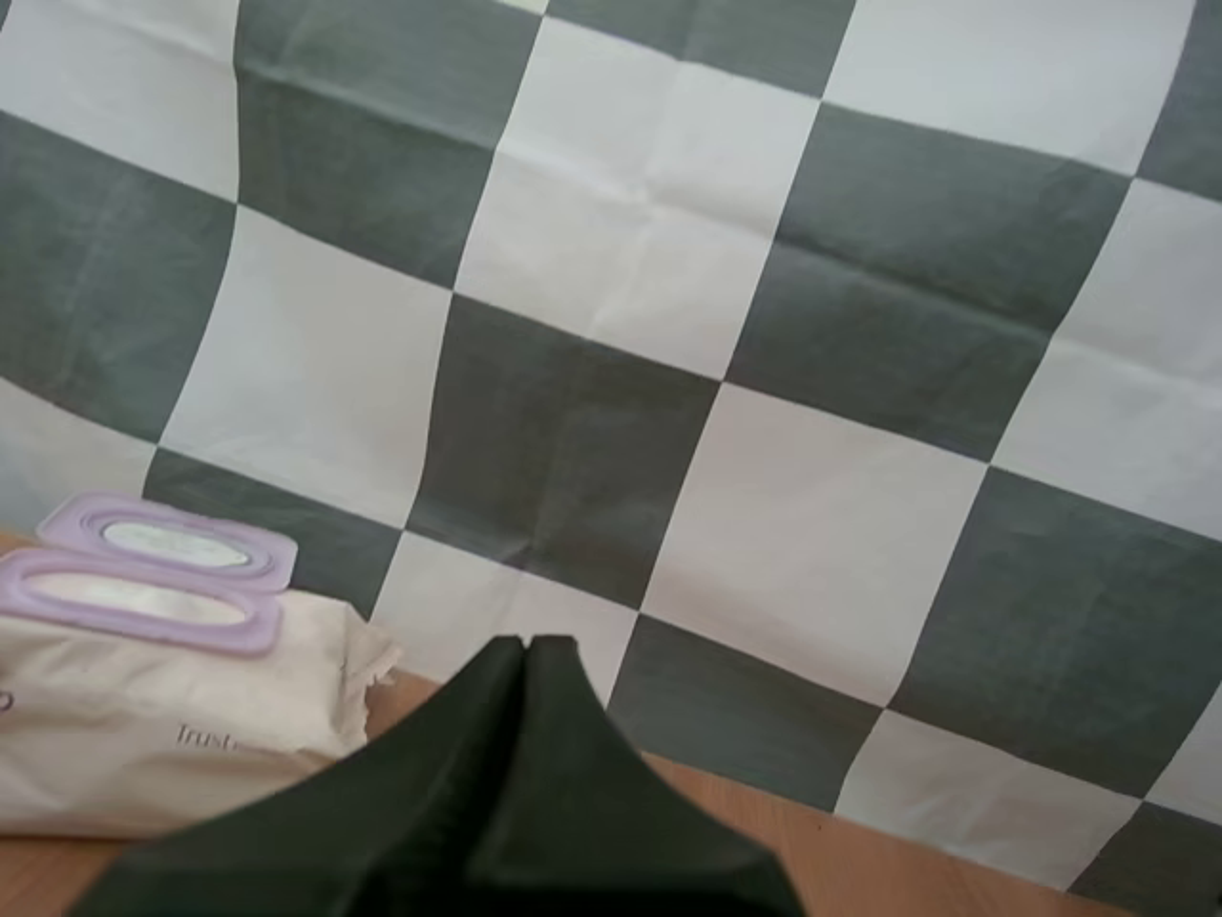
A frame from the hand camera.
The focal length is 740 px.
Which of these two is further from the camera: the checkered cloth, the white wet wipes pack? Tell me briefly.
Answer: The checkered cloth.
